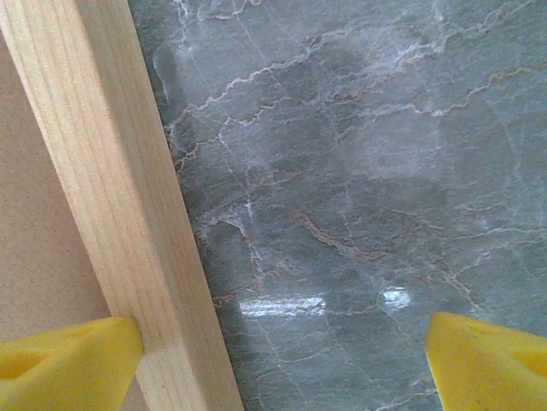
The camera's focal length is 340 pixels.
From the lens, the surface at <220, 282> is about 11 cm away.
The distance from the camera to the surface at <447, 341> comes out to 8 cm.
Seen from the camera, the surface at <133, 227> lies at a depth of 8 cm.
